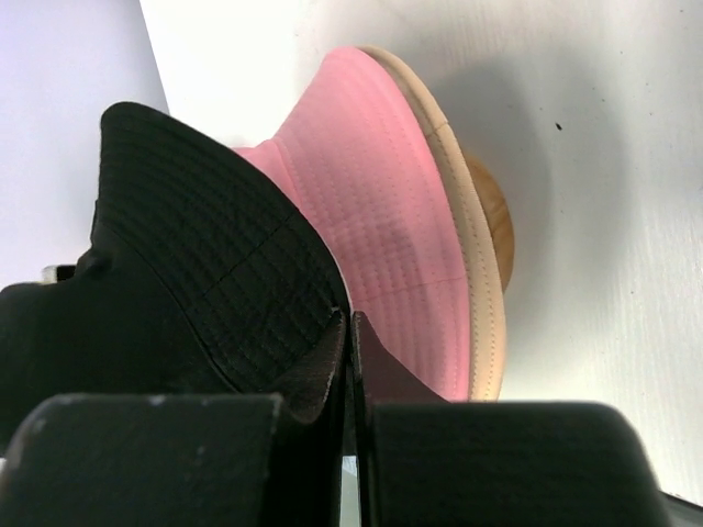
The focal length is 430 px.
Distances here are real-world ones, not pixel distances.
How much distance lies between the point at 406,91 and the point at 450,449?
17.4 centimetres

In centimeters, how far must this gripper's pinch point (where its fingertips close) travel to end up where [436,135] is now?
8.3

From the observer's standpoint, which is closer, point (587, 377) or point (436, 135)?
point (436, 135)

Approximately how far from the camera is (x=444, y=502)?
3.0cm

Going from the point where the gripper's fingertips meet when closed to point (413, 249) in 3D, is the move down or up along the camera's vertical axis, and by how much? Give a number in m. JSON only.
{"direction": "up", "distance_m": 0.023}

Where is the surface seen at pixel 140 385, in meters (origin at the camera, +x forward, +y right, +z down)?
(0.137, -0.070, 0.039)

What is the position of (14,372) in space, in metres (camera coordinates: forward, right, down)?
(0.138, -0.111, 0.035)

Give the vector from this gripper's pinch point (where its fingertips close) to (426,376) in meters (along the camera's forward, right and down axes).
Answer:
(0.025, 0.030, 0.028)

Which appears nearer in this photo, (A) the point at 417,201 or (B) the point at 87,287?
(B) the point at 87,287

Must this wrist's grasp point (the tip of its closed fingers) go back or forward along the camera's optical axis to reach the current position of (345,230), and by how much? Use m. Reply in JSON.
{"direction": "forward", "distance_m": 0.024}

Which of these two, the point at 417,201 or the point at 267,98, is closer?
the point at 417,201

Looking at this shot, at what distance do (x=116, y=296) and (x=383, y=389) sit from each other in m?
0.106

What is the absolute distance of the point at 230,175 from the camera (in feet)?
0.491

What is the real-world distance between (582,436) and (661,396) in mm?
272

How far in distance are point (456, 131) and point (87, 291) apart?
252mm

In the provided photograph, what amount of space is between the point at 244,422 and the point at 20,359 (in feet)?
0.481

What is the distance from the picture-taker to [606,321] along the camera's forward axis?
258mm

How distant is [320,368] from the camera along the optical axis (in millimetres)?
93

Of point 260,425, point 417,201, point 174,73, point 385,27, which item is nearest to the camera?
point 260,425

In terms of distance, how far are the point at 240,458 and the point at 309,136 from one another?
0.165 m

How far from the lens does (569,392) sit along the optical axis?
292mm

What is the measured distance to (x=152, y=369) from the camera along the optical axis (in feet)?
0.455

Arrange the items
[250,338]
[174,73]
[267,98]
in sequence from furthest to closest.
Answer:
[174,73] > [267,98] > [250,338]

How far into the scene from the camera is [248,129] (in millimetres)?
555

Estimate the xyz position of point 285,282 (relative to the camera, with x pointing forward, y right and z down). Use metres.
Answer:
(0.144, -0.024, 0.005)

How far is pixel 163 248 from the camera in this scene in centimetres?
14.5

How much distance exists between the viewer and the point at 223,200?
0.148 m
